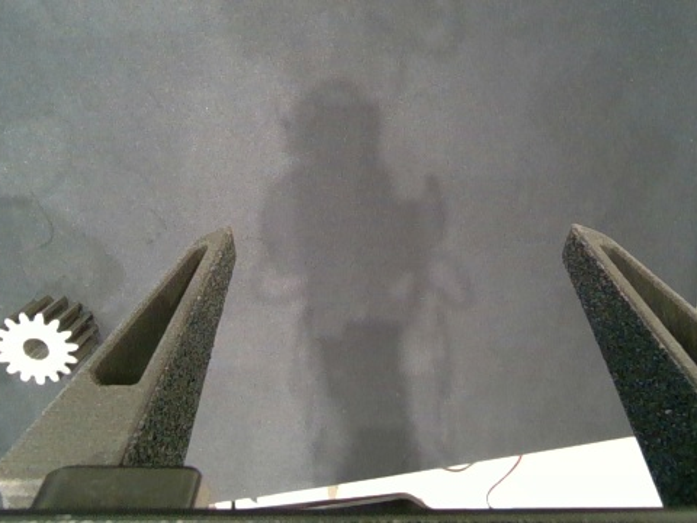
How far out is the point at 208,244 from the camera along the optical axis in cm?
11.9

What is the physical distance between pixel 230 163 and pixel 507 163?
183 millimetres

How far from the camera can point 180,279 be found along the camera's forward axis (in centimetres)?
10.5

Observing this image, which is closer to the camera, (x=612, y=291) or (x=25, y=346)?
(x=612, y=291)

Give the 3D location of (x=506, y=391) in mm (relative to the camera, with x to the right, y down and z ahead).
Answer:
(125, 103, 372)

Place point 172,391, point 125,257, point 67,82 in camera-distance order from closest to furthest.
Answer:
point 172,391
point 67,82
point 125,257

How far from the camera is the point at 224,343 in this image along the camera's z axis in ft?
1.117

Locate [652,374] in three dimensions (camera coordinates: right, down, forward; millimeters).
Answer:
(57, 21, 87)

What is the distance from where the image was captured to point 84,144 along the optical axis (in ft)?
0.957

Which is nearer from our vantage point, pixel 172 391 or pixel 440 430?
pixel 172 391

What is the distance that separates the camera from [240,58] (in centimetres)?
28.4

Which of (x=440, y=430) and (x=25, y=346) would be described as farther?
(x=440, y=430)

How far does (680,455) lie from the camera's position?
0.079 m

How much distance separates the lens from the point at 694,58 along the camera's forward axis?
0.303 m

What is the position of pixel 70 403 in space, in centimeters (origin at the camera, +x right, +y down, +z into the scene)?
(-4.3, 2.2, 7.3)

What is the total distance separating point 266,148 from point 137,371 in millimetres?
233

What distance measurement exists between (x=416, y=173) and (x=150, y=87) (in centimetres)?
17.3

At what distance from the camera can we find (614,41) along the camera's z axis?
297 mm

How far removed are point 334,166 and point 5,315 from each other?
0.246 metres

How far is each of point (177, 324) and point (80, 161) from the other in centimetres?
25.5

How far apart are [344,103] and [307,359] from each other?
0.597 feet

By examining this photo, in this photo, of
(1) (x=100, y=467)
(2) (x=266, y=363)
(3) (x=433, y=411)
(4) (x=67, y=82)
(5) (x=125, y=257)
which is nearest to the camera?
(1) (x=100, y=467)

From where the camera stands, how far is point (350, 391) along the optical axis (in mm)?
361
